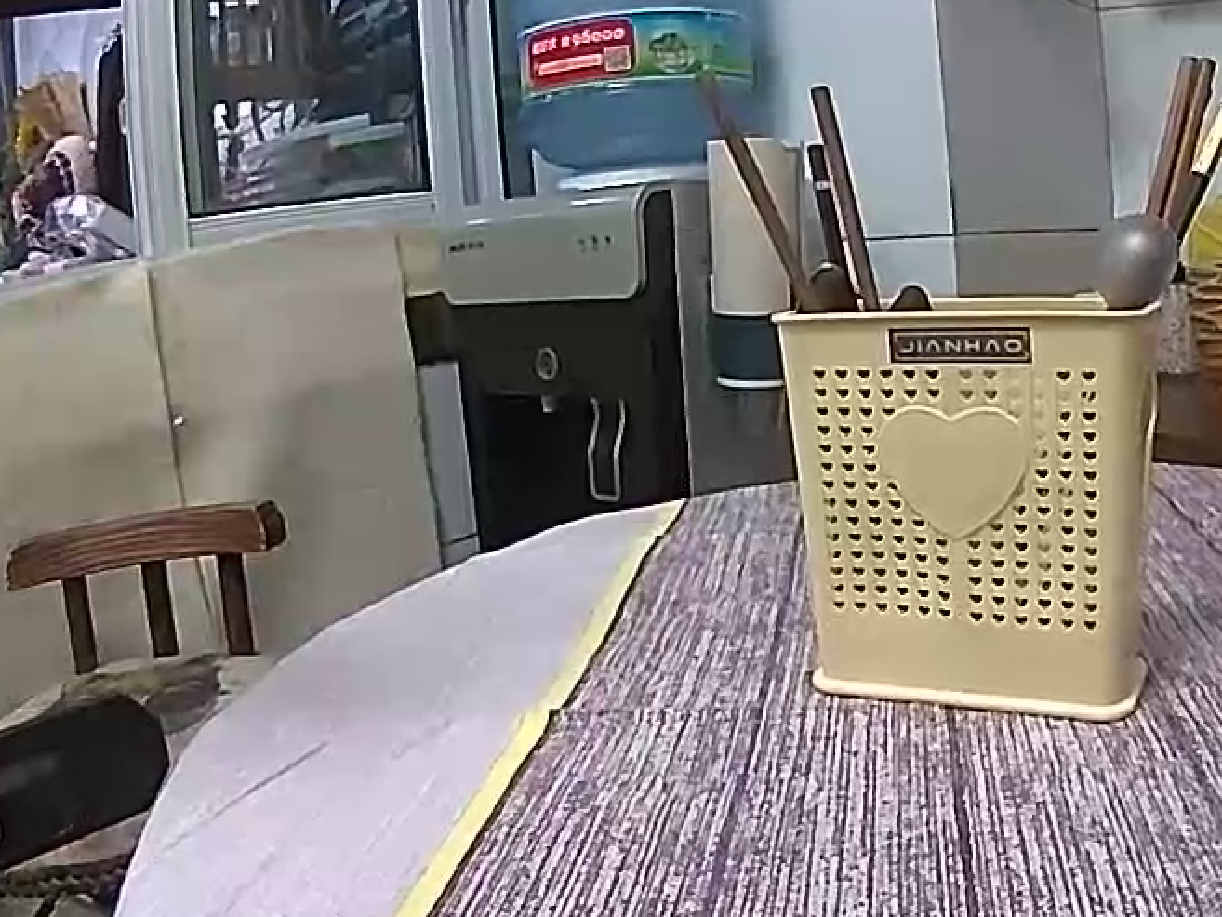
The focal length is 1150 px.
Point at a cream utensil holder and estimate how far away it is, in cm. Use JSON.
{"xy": [971, 445], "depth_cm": 41.0}
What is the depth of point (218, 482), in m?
1.042
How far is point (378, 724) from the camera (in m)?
0.466
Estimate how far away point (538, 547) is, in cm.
71.4
